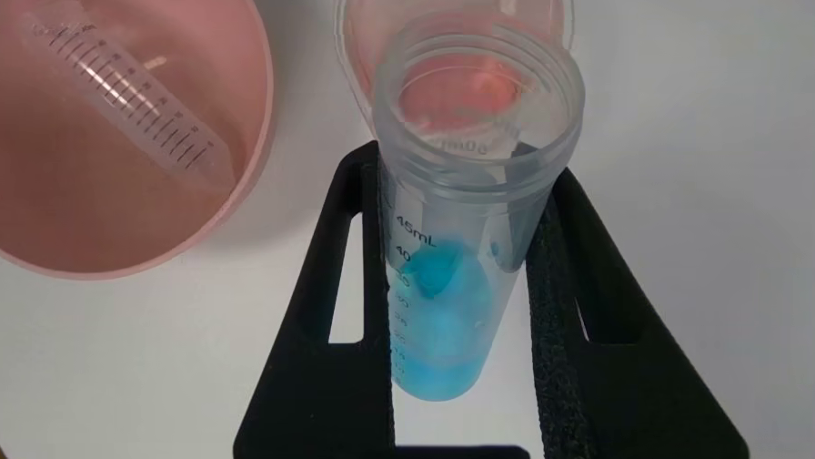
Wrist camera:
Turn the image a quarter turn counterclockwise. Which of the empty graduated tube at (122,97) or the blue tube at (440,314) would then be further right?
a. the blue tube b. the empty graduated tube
a
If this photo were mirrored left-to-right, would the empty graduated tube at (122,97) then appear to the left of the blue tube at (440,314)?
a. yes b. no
b
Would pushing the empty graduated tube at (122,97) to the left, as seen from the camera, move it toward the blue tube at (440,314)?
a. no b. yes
a
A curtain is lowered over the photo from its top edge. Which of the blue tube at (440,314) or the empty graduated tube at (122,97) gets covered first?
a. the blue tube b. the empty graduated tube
b
